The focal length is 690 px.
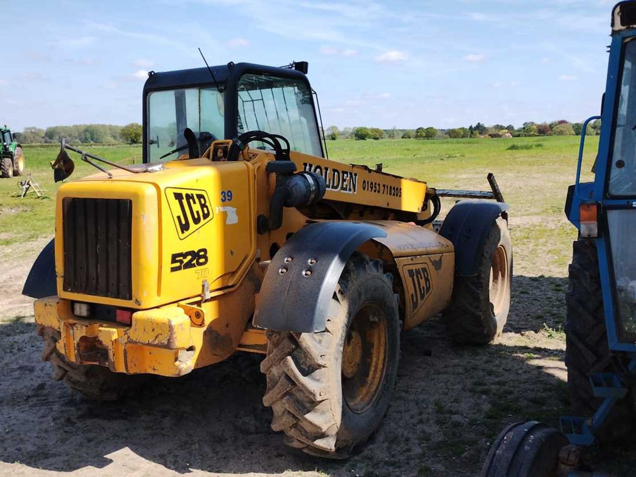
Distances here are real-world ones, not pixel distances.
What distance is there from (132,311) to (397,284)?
2147mm

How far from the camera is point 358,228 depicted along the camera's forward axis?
476 centimetres

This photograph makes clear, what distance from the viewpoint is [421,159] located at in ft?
116

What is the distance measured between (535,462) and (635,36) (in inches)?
96.1

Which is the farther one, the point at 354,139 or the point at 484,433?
the point at 354,139

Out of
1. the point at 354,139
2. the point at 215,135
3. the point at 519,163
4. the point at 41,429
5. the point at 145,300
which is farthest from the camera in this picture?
the point at 354,139

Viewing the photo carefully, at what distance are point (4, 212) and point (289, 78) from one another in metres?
13.4

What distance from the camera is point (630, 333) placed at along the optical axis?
13.0 ft

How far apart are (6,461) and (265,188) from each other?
2.46 meters

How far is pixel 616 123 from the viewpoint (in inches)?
159

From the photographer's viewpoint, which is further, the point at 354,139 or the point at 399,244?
the point at 354,139

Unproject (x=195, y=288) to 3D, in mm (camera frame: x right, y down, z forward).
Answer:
(-761, 309, 4269)

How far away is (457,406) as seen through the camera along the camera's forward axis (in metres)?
5.18

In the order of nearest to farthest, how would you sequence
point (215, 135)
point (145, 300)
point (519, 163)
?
1. point (145, 300)
2. point (215, 135)
3. point (519, 163)

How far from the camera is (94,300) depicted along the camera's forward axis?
4239mm

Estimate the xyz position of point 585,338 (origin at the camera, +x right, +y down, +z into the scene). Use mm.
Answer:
(1603, 599, 4204)

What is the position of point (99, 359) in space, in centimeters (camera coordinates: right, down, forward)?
(-137, 76, 428)

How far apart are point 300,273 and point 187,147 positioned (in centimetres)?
199

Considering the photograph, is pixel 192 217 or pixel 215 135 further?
pixel 215 135

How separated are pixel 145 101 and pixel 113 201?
2337 mm

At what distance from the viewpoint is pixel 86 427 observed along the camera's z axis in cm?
484

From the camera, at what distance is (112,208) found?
4116mm

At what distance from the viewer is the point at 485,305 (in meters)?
6.47
